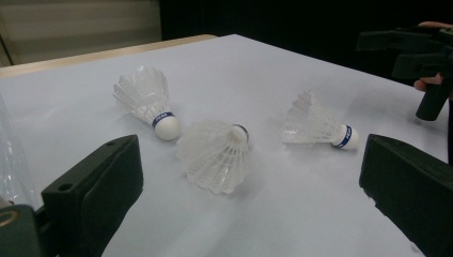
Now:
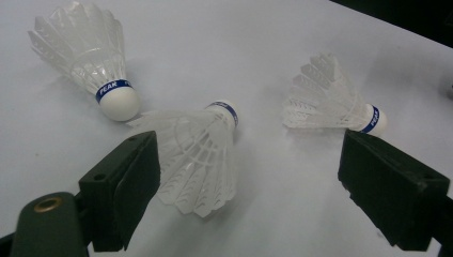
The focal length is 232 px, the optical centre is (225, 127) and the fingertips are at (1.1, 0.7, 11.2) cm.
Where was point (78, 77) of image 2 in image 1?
[141, 111]
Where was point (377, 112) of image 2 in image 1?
[350, 129]
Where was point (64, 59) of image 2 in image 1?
[134, 100]
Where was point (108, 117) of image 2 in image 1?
[159, 137]
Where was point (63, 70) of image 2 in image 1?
[131, 107]
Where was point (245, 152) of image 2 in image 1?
[255, 159]
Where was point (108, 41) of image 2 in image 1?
[161, 88]
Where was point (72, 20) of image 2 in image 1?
[141, 77]
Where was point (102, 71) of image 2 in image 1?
[157, 106]
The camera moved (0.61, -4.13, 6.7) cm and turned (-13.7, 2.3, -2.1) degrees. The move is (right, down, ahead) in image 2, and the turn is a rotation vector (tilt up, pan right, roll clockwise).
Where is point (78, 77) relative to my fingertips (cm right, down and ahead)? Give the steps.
Match in image 1: (141, 111)
Lens distortion: small
With the camera's turn undone = (141, 111) rotated by (13.7, -2.3, 2.1) degrees = (128, 49)
Disparity in x = 128 - 78 = 50 px
Pixels from centre = 128 - 225 = -97 px
Depth = (focal length * move right - pixels from centre * move ahead) / disparity = (232 * 0.61 - (-97) * 6.7) / 50 = (141.52 - (-649.9)) / 50 = 791.42 / 50 = 15.8 cm
Right of the camera = (x - centre x) * depth / focal length = (78 - 225) * 15.8 / 232 = -10.0 cm
Down from the camera = (y - centre y) * depth / focal length = (77 - 127) * 15.8 / 232 = -3.4 cm
Offset = (right, down, depth) - fingertips = (-10.0, -3.4, 15.8) - (1.1, 0.7, 11.2) = (-11.1, -4.1, 4.6) cm
Is that point where the fingertips would close? no
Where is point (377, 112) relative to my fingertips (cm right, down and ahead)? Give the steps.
Match in image 1: (350, 129)
Lens distortion: small
With the camera's turn undone = (350, 129) rotated by (13.7, -2.3, 2.1) degrees = (342, 78)
Disparity in x = 342 - 377 = -35 px
Pixels from centre = 342 - 225 = 117 px
Depth = (focal length * move right - pixels from centre * move ahead) / disparity = (232 * 0.61 - 117 * 6.7) / (-35) = (141.52 - 783.9) / (-35) = -642.38 / (-35) = 18.4 cm
Right of the camera = (x - centre x) * depth / focal length = (377 - 225) * 18.4 / 232 = 12.1 cm
Down from the camera = (y - centre y) * depth / focal length = (112 - 127) * 18.4 / 232 = -1.2 cm
Offset = (right, down, depth) - fingertips = (12.1, -1.2, 18.4) - (1.1, 0.7, 11.2) = (11.0, -1.9, 7.2) cm
Is that point where the fingertips would close? no
